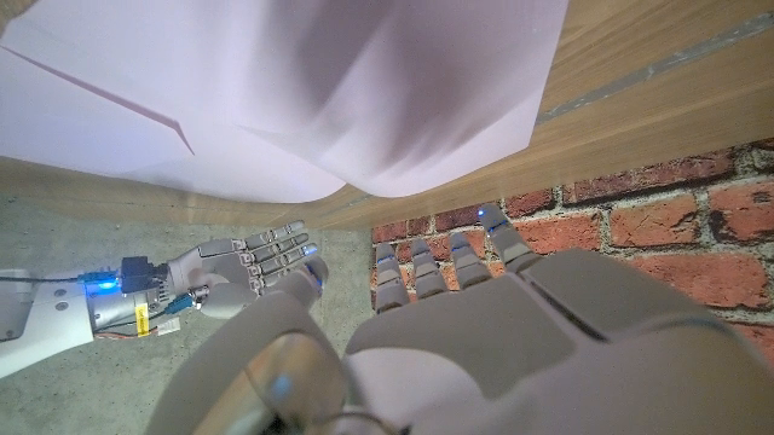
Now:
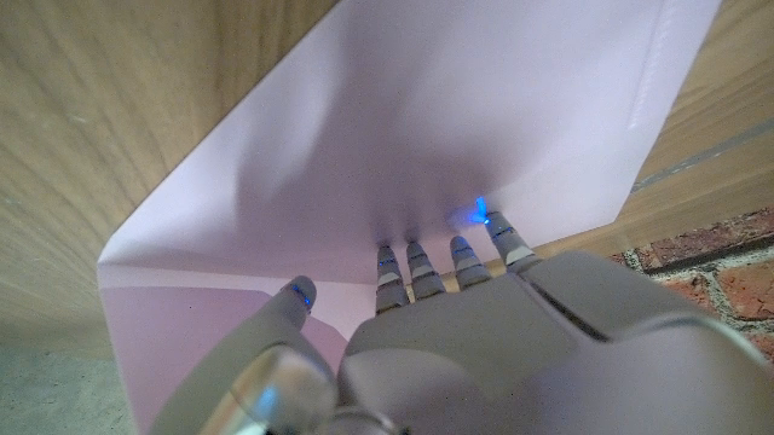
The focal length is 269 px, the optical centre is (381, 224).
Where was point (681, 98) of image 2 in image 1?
[564, 32]
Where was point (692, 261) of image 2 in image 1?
[597, 200]
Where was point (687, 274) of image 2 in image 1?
[591, 210]
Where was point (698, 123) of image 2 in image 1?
[584, 61]
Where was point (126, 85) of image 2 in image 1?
out of view
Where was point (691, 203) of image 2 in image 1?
[599, 144]
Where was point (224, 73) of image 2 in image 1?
out of view
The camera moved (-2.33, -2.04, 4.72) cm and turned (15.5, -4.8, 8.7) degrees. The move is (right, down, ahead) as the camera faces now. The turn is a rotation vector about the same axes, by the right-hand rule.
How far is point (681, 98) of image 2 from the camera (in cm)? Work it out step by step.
Same point in image 1: (564, 32)
Lens distortion: small, but non-square pixels can throw off triangulation
Estimated depth ≈ 10.8 cm
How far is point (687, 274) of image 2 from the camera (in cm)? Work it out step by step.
Same point in image 1: (591, 210)
Lens distortion: small
Without the rotation = (591, 210) rotated by (-15.5, 4.8, -8.7) degrees = (632, 249)
Shift in x = 632 − 687 = -55 px
Pixels from centre = 632 − 381 = 251 px
Depth = (focal length × move right − pixels from centre × move ahead) ÷ shift = (269 × (-2.33) − 251 × 4.72) ÷ (-55) = (-626.77 − 1184.72) ÷ (-55) = -1811.49 ÷ (-55) = 32.9 cm
